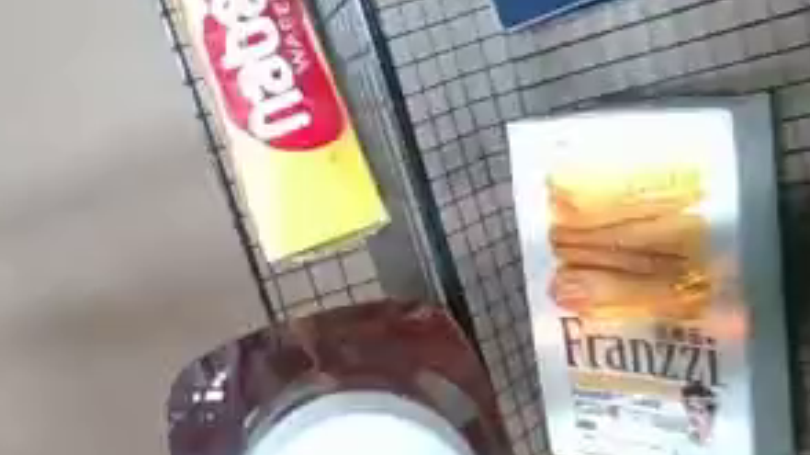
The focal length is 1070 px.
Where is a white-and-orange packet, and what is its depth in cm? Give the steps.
Location: (651, 299)
Opposite edges: (529, 312), (782, 295)
Size in pixels = √((782 − 529)² + (312 − 295)²) = 254 px
Actual size ≈ 10.3 cm
Depth = focal length × actual size / size in pixels = 1070 × 10.3 / 254 = 43.4 cm
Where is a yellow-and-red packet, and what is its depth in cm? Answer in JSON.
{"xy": [230, 23], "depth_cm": 28.4}
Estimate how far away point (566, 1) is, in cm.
39.6
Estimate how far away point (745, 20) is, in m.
0.408
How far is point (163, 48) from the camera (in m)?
0.646
